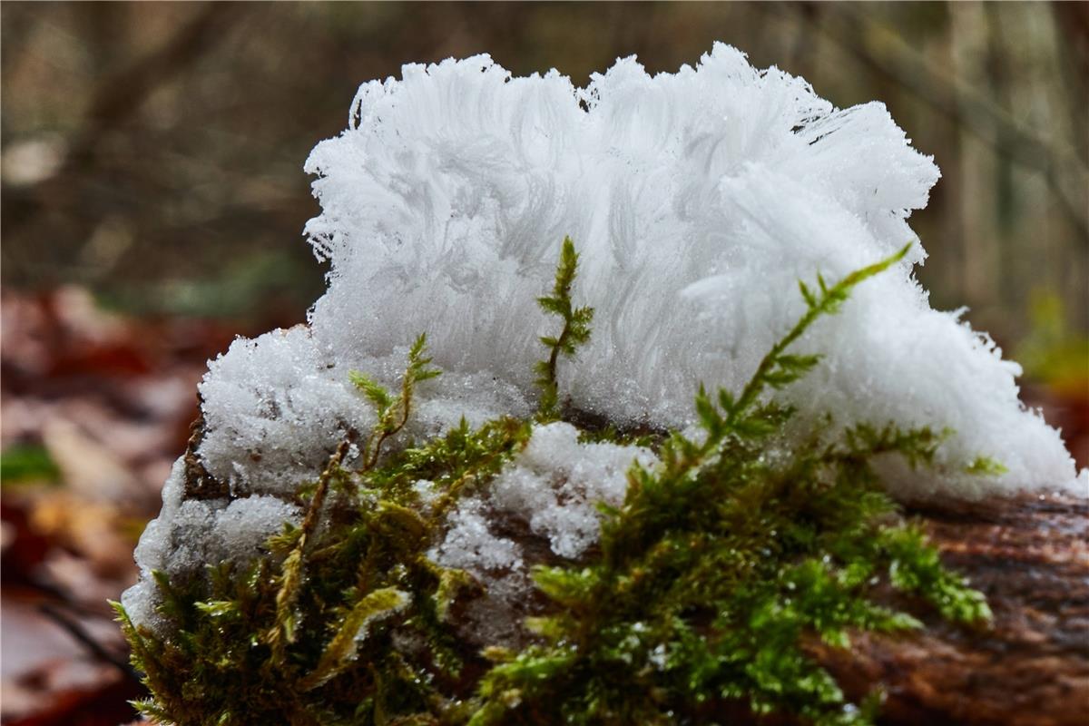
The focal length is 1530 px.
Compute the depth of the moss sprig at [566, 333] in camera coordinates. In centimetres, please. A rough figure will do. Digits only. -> 15
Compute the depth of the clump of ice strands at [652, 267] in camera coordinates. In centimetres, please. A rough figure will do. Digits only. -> 15
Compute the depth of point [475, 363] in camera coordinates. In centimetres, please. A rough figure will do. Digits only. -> 16
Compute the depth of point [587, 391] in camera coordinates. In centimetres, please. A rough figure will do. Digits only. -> 16
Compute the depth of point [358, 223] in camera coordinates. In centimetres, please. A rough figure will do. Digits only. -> 16
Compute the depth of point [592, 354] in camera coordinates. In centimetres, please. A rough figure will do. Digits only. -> 16
